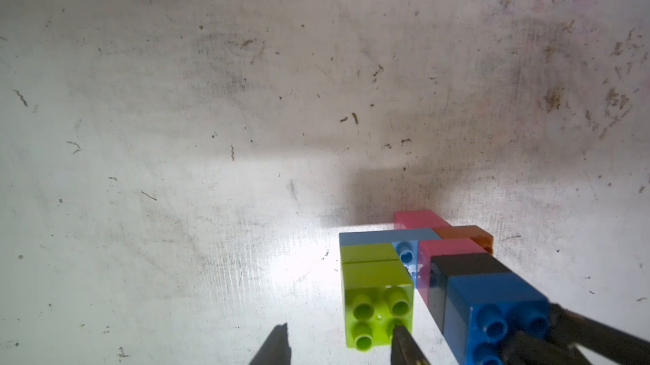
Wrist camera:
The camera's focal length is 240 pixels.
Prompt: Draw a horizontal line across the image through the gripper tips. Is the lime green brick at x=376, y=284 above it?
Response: yes

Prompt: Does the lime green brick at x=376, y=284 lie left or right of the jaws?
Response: right

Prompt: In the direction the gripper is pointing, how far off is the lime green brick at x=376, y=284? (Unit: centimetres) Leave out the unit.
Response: 2

